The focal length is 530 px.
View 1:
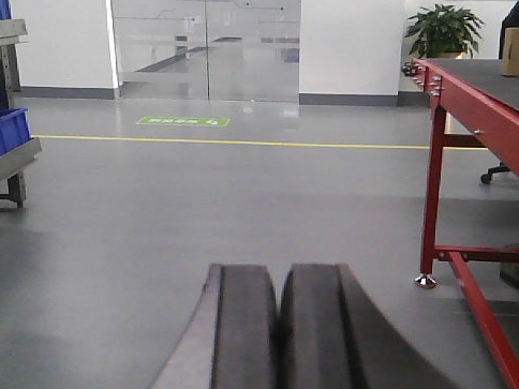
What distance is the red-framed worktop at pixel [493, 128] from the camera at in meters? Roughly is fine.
Roughly 1.2 metres
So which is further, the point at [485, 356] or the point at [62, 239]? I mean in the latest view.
The point at [62, 239]
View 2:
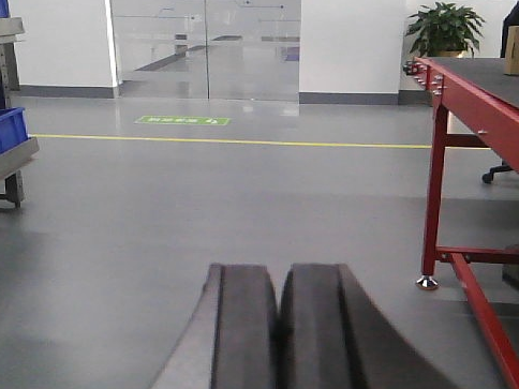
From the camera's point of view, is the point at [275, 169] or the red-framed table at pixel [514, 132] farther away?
The point at [275, 169]
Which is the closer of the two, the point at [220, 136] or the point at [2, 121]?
The point at [2, 121]
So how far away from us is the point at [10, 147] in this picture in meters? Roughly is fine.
Roughly 2.3 metres
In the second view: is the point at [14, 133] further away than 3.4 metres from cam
No
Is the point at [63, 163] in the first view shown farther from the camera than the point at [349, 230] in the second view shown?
Yes
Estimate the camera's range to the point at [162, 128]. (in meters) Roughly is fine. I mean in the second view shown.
Roughly 4.0 metres
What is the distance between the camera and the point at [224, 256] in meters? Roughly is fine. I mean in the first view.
Roughly 2.1 metres
